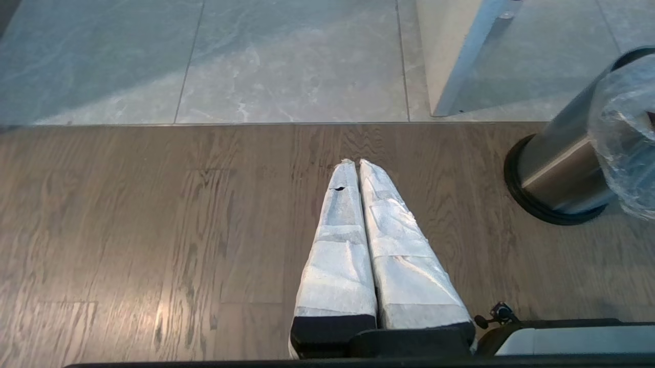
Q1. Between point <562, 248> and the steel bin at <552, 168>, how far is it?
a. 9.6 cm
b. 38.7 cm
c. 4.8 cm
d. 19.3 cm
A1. d. 19.3 cm

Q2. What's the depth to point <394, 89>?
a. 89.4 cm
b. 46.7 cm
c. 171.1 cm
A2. a. 89.4 cm

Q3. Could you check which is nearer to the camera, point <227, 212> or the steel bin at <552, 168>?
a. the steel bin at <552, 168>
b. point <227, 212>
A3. a. the steel bin at <552, 168>

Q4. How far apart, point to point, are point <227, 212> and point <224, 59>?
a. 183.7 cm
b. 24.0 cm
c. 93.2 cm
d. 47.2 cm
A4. d. 47.2 cm

